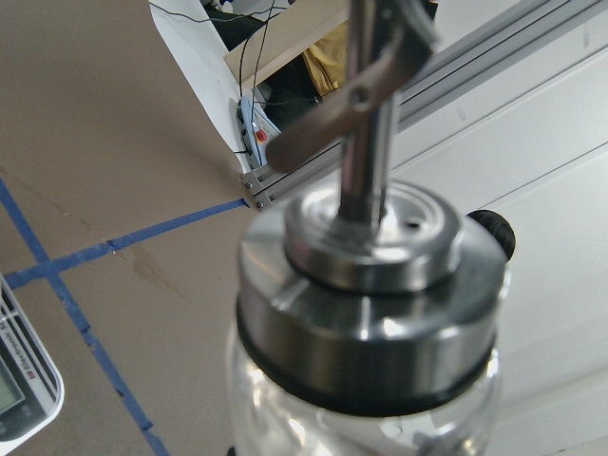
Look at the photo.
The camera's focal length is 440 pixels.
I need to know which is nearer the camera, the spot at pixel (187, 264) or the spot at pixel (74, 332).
the spot at pixel (74, 332)

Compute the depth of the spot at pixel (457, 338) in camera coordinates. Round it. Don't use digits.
sixteen centimetres

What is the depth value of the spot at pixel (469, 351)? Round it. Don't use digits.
sixteen centimetres

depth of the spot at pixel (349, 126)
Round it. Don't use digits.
fifteen centimetres

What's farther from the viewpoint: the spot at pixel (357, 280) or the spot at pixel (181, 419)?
the spot at pixel (181, 419)

